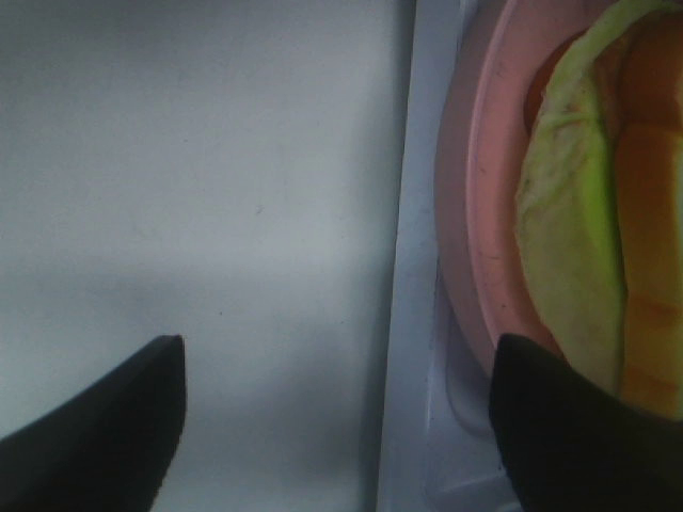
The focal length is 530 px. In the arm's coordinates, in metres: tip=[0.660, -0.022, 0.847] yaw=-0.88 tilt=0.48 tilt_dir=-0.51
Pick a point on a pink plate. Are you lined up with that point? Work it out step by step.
Pink plate: pixel (513, 34)
Where the gripper would land: (221, 268)
Error right in the picture: about 0.089 m
Error up in the picture: about 0.087 m
Picture right, in the arm's axes = (cos(yaw), sin(yaw)) = (cos(-0.88), sin(-0.88)) = (0.637, -0.771)
Picture up, in the arm's axes = (-sin(yaw), cos(yaw)) = (0.771, 0.637)
Move = error right * picture right + error up * picture up = 0.089 * (0.637, -0.771) + 0.087 * (0.771, 0.637) = (0.124, -0.013) m
New position = tip + move = (0.660, -0.022) + (0.124, -0.013) = (0.784, -0.035) m
Length of the move = sqrt(0.124^2 + (-0.013)^2) = 0.125 m
Lined up (within 0.02 m)? 0.125 >= 0.02, so no
